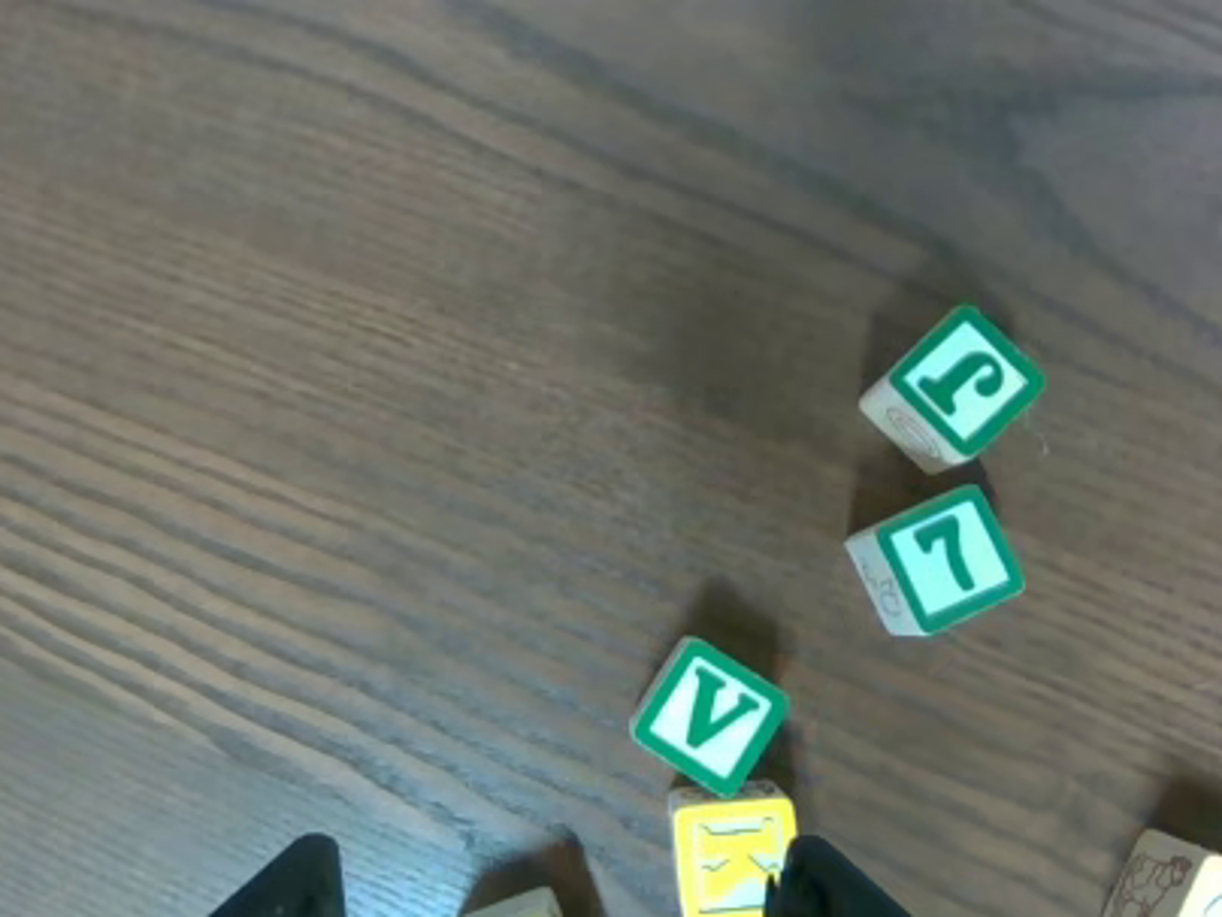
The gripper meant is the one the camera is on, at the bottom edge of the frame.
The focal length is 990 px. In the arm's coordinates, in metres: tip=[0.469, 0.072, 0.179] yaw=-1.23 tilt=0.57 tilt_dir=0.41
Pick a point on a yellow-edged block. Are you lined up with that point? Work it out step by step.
Yellow-edged block: pixel (733, 830)
Spot straight below the gripper: (569, 739)
Error right in the picture ≈ 0.041 m
Error up in the picture ≈ -0.020 m
Picture right, in the arm's axes = (cos(yaw), sin(yaw)) = (cos(-1.23), sin(-1.23)) = (0.334, -0.942)
Picture up, in the arm's axes = (-sin(yaw), cos(yaw)) = (0.942, 0.334)
Move = error right × picture right + error up × picture up = 0.041 × (0.334, -0.942) + (-0.020) × (0.942, 0.334) = (-0.005, -0.045) m
New position = tip + move = (0.469, 0.072) + (-0.005, -0.045) = (0.464, 0.027) m
Length of the move = √((-0.005)² + (-0.045)²) = 0.045 m
Lined up (within 0.02 m)? 0.045 ≥ 0.02, so no
